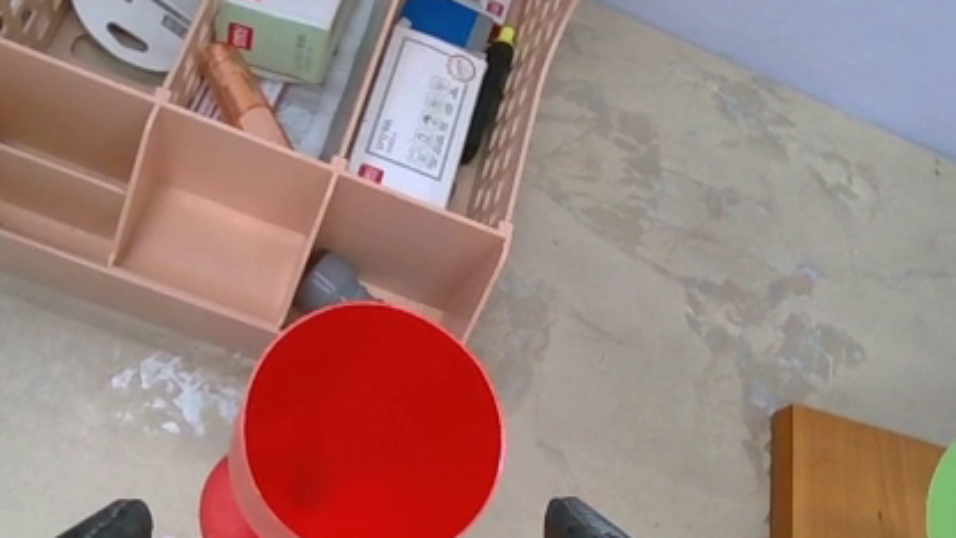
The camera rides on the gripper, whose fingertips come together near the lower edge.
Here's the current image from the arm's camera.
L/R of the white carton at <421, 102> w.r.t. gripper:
Right.
